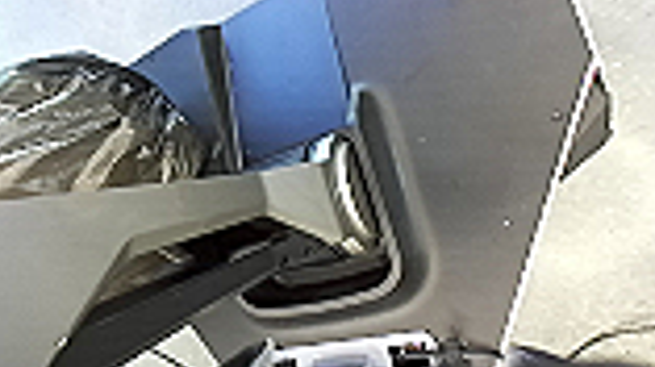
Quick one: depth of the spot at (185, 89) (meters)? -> It's about 0.523 meters away.
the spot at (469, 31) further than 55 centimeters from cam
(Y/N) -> N
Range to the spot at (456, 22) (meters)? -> Roughly 0.372 meters.
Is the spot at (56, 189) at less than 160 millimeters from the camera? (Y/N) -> N
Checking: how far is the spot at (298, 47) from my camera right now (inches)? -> It's roughly 18.4 inches from the lens.
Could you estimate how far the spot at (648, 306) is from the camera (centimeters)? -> Its depth is about 60.1 centimeters.
